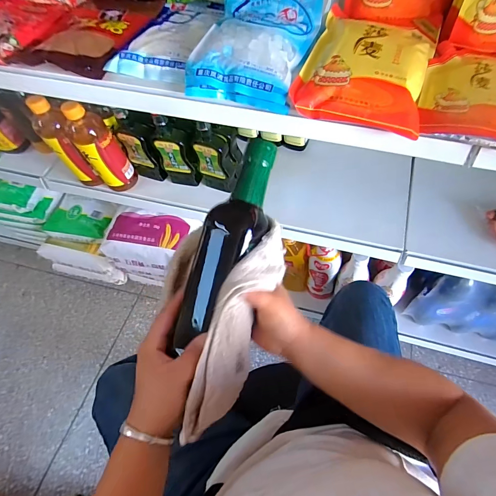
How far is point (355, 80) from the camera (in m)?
0.44
